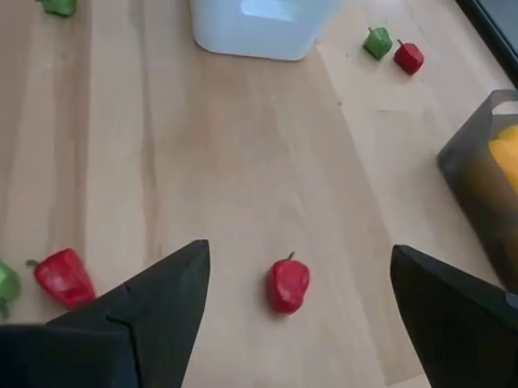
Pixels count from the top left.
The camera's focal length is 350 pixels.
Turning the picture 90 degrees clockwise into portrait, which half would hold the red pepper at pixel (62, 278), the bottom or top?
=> top
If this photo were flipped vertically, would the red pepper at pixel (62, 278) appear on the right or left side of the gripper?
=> left
